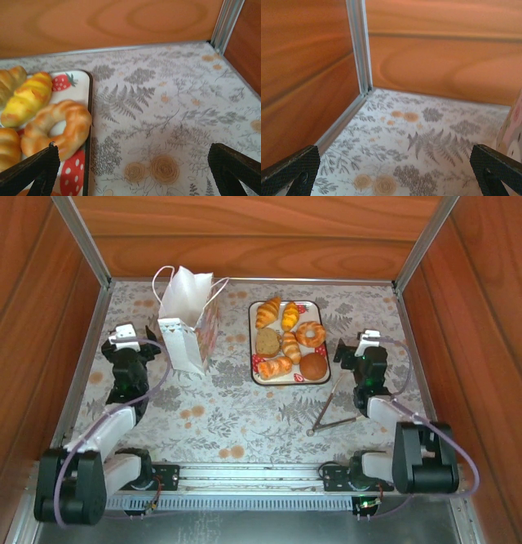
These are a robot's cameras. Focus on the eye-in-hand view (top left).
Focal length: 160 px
the doughnut near (57, 126) distance (gripper tips) ... 8 inches
the yellow croissant near (26, 100) distance (gripper tips) ... 10 inches
